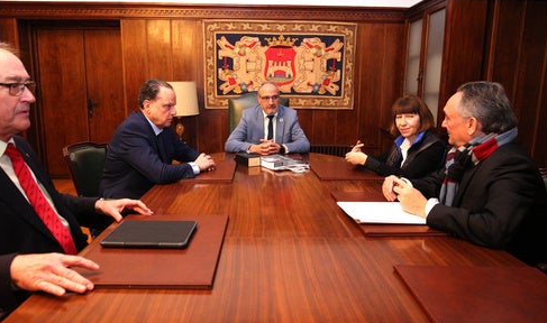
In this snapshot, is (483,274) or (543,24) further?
(543,24)

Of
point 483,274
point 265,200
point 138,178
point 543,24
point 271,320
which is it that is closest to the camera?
point 271,320

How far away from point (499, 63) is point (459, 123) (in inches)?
96.6

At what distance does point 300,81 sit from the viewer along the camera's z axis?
4.79 metres

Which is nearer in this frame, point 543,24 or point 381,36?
point 543,24

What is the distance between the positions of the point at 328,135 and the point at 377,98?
75 cm

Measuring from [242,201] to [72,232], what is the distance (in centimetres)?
68

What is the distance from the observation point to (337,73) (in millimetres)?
4792

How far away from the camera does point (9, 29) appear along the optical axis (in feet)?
14.7

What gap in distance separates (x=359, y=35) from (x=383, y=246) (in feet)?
13.0

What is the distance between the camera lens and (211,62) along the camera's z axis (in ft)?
15.2

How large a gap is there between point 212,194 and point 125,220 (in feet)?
1.60

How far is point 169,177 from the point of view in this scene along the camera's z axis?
203 centimetres

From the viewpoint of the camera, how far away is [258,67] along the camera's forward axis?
4.71m

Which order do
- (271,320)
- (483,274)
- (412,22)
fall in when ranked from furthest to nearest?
(412,22) > (483,274) > (271,320)

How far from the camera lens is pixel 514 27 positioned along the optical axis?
3505mm

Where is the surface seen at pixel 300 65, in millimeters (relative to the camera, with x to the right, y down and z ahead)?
(324, -1161, 4753)

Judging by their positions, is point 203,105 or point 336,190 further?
point 203,105

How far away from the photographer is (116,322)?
2.64 ft

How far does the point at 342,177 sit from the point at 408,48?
303cm

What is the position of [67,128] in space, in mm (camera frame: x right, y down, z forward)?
(-2719, -438, 5124)

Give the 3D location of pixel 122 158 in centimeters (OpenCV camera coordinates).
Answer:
(-85, -2, 220)

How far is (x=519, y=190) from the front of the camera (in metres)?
1.31
